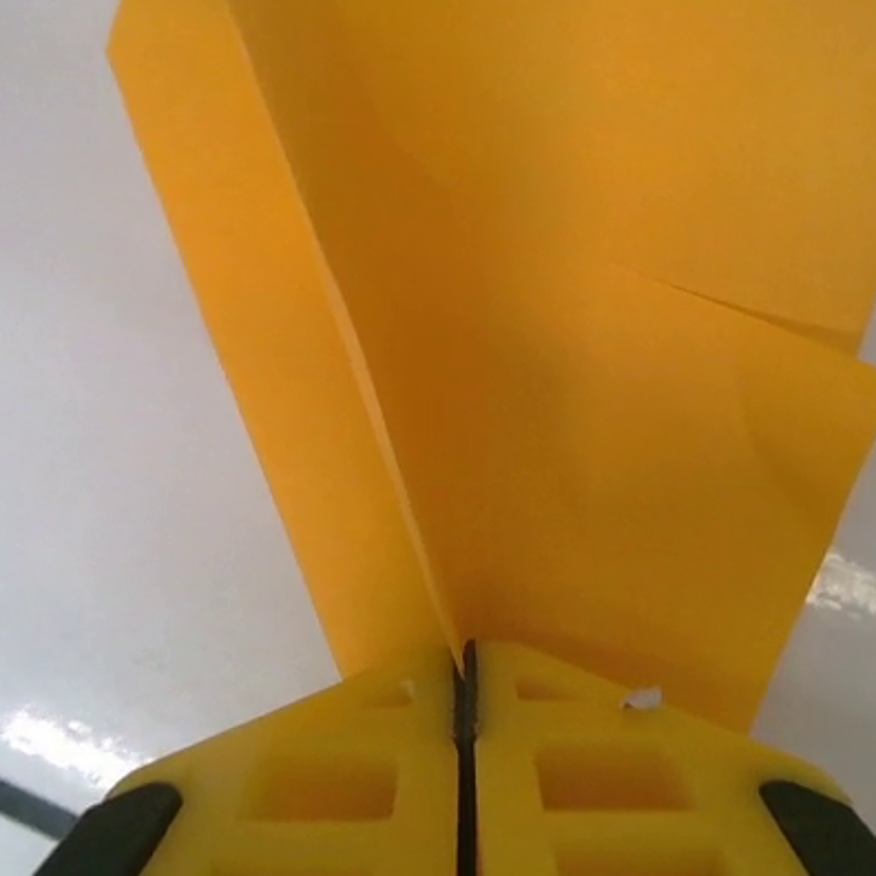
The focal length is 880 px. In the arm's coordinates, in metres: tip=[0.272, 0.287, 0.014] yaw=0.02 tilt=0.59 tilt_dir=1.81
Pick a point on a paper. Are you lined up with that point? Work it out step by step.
Paper: at (627, 231)
Spot straight below the gripper: (473, 684)
Error right in the picture ~ 0.018 m
Error up in the picture ~ 0.050 m
Picture right, in the arm's axes = (cos(yaw), sin(yaw)) = (cos(0.02), sin(0.02)) = (1.000, 0.020)
Picture up, in the arm's axes = (-sin(yaw), cos(yaw)) = (-0.020, 1.000)
Move = error right * picture right + error up * picture up = 0.018 * (1.000, 0.020) + 0.050 * (-0.020, 1.000) = (0.017, 0.050) m
New position = tip + move = (0.272, 0.287) + (0.017, 0.050) = (0.289, 0.337) m
Distance to move = sqrt(0.017**2 + 0.050**2) = 0.053 m
Lined up (within 0.02 m)? 0.053 >= 0.02, so no
